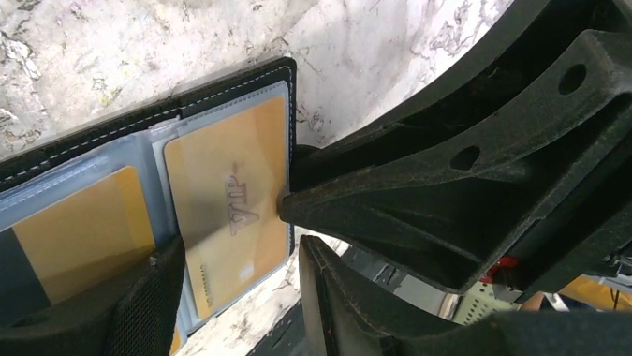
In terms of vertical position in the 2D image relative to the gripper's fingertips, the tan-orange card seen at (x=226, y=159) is further up.
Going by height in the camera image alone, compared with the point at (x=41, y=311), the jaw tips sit higher.
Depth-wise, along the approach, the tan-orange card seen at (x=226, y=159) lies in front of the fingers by 0.9 inches.
